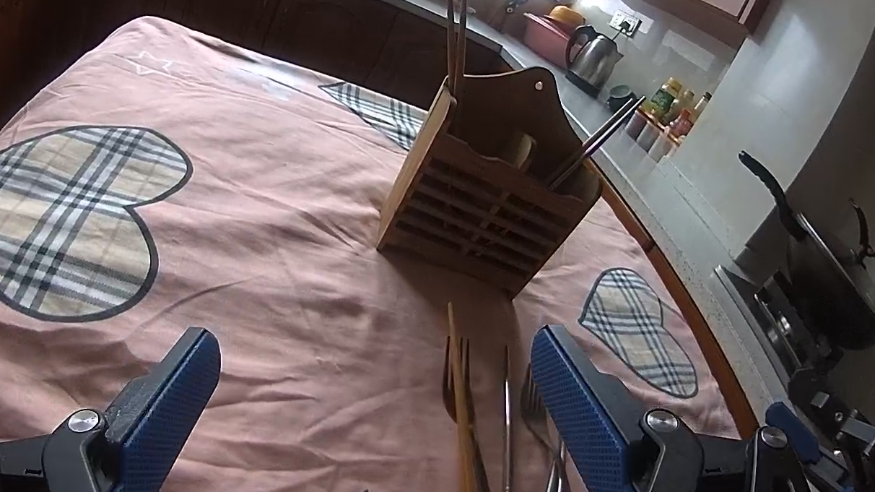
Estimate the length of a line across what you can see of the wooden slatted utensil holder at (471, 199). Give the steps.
Physical span: about 18.5 cm
Edge pixels: (467, 274), (534, 68)
Span in the image = sqrt((534 - 467)^2 + (274 - 68)^2) = 217 px
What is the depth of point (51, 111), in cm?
31.4
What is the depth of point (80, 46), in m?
1.211
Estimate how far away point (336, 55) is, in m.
1.349
